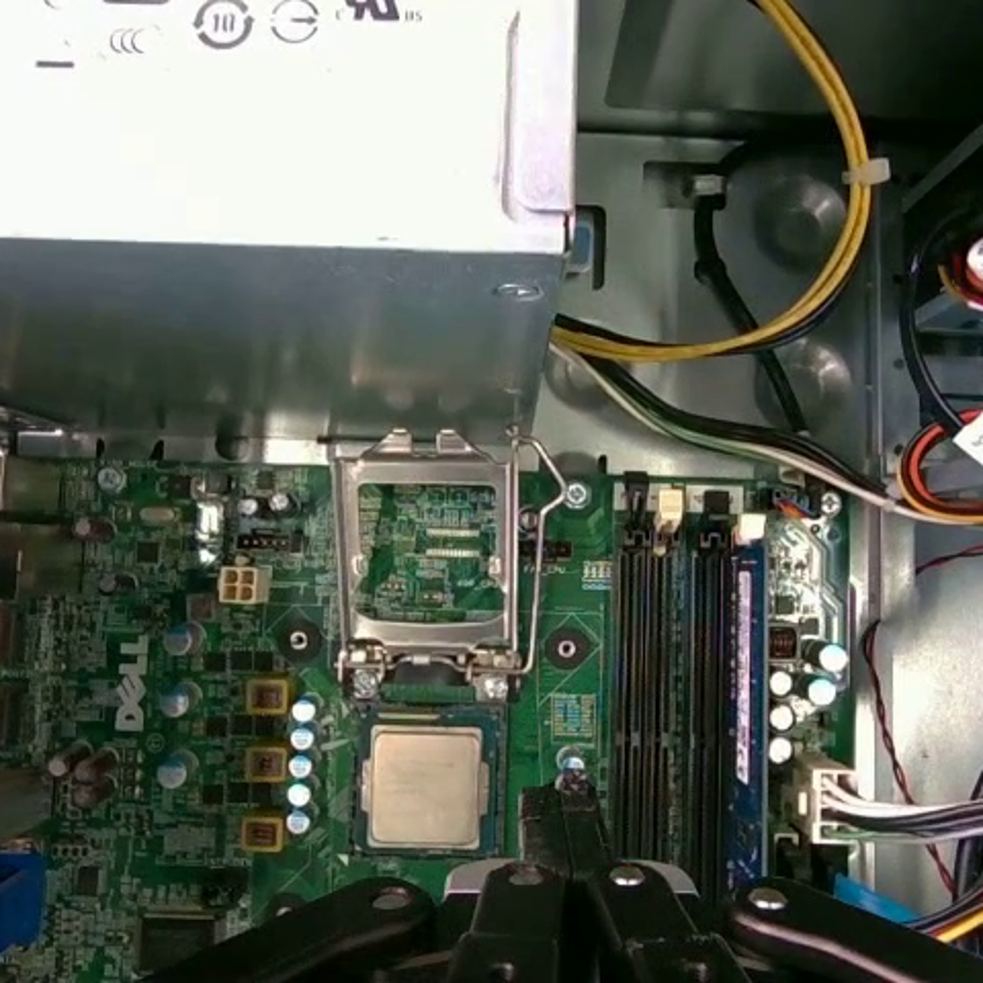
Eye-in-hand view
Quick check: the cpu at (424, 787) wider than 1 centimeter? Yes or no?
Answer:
Yes.
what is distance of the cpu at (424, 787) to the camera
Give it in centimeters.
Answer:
22.0 centimeters from the camera.
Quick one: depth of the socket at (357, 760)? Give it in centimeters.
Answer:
22.2 centimeters from the camera.
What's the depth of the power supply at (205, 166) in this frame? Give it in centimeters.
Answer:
9.3 centimeters.
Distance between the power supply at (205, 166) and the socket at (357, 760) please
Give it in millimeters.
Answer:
Somewhere around 169 millimeters.
